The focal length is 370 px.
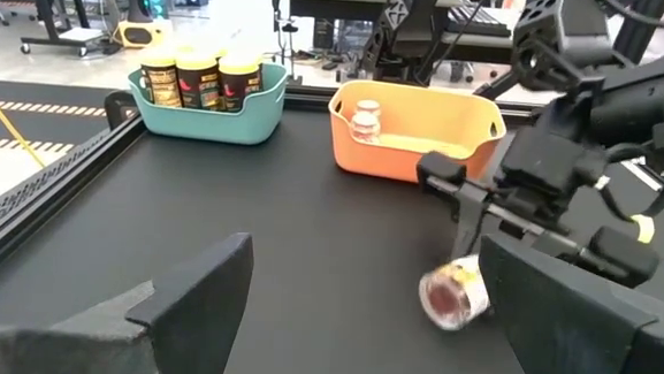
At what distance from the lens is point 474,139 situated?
1.700 ft

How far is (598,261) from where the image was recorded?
10.61 inches

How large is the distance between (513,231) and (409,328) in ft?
0.372

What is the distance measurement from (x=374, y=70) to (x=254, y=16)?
4.178 metres

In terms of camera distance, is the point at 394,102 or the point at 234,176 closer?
the point at 234,176

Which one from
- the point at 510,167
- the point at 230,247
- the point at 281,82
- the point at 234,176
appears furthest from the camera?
the point at 281,82

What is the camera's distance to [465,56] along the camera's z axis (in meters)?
0.947

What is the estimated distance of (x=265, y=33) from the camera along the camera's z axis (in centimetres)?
354.4

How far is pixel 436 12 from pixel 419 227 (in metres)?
0.711

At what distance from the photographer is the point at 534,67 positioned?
320mm

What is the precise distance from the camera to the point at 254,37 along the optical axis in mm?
3438

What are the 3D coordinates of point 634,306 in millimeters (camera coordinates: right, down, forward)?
(51, 20, 62)

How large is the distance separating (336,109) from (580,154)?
302 mm

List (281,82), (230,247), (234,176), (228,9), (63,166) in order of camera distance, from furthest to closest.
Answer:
(228,9) > (63,166) > (281,82) > (234,176) > (230,247)

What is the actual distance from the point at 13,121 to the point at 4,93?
1.898 ft

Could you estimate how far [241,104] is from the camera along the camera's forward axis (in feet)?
1.648

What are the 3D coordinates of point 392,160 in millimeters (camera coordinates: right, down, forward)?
(73, -31, 445)

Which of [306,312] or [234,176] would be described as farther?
[234,176]

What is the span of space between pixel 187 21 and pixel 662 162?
4.396 m

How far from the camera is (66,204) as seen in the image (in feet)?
1.286

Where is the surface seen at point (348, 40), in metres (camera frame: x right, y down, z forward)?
(0.152, -1.382, 3.538)

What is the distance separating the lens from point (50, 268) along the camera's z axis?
0.318 metres

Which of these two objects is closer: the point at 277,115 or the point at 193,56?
the point at 193,56
